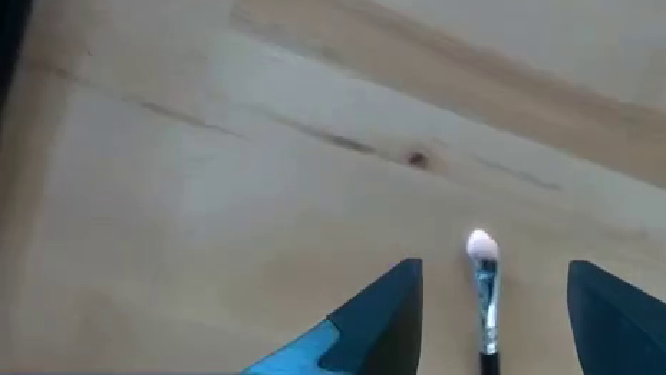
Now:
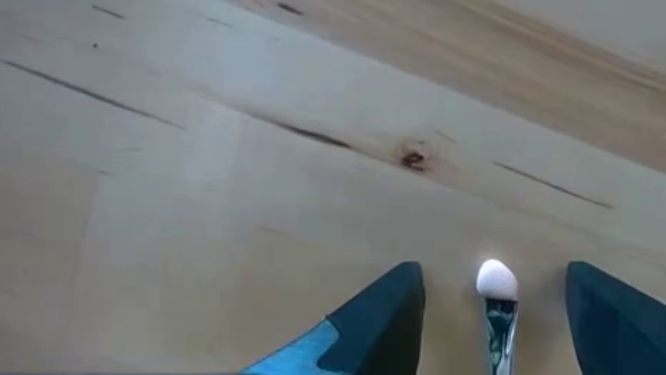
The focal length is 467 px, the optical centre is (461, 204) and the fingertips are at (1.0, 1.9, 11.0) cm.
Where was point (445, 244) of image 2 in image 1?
[442, 221]
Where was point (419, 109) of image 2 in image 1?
[421, 124]
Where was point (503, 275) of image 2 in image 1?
[487, 242]
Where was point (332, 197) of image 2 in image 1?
[360, 188]
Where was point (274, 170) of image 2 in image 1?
[316, 169]
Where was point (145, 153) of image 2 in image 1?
[218, 158]
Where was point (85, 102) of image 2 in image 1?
[168, 121]
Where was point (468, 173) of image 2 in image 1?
[456, 167]
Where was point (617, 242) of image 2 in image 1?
[569, 215]
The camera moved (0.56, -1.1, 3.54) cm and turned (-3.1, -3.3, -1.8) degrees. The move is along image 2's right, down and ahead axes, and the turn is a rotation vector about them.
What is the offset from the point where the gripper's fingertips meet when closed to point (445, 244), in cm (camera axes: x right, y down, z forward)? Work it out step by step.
Match in image 1: (442, 221)
Lens distortion: small
Corrected for the turn = (442, 221) rotated by (3.1, 3.3, 1.8) degrees = (469, 196)
Parallax in y = 196 − 244 = -48 px
Pixels from centre = 196 − 204 = -8 px
Depth = (focal length × move down − pixels from centre × move ahead) / parallax = (467 × (-1.1) − (-8) × 3.54) / (-48) = (-513.7 − (-28.32)) / (-48) = -485.38 / (-48) = 10.1 cm
Right of the camera = (x − centre x) × depth / focal length = (445 − 461) × 10.1 / 467 = -0.3 cm
Down from the camera = (y − centre y) × depth / focal length = (244 − 204) × 10.1 / 467 = 0.9 cm
From the fingertips = (right, down, depth) − fingertips = (-0.3, 0.9, 10.1) − (1.0, 1.9, 11.0) = (-1.3, -1.0, -0.9) cm
Between the fingers? maybe
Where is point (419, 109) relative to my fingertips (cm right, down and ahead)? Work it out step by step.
Match in image 1: (421, 124)
Lens distortion: small
Corrected for the turn = (421, 124) rotated by (3.1, 3.3, 1.8) degrees = (451, 97)
Parallax in x = 451 − 419 = 32 px
Pixels from centre = 451 − 461 = -10 px
Depth = (focal length × move right − pixels from centre × move ahead) / parallax = (467 × 0.56 − (-10) × 3.54) / 32 = (261.52 − (-35.4)) / 32 = 296.92 / 32 = 9.3 cm
Right of the camera = (x − centre x) × depth / focal length = (419 − 461) × 9.3 / 467 = -0.8 cm
Down from the camera = (y − centre y) × depth / focal length = (109 − 204) × 9.3 / 467 = -1.9 cm
From the fingertips = (right, down, depth) − fingertips = (-0.8, -1.9, 9.3) − (1.0, 1.9, 11.0) = (-1.8, -3.8, -1.7) cm
Between the fingers? no
